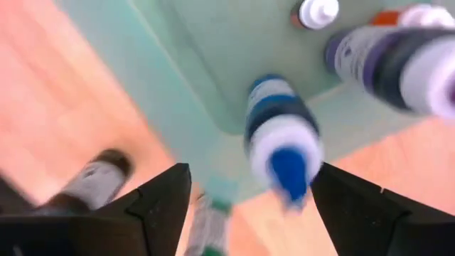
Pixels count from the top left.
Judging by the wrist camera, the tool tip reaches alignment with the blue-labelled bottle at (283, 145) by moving up.
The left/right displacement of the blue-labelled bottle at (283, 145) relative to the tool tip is 10 millimeters right.
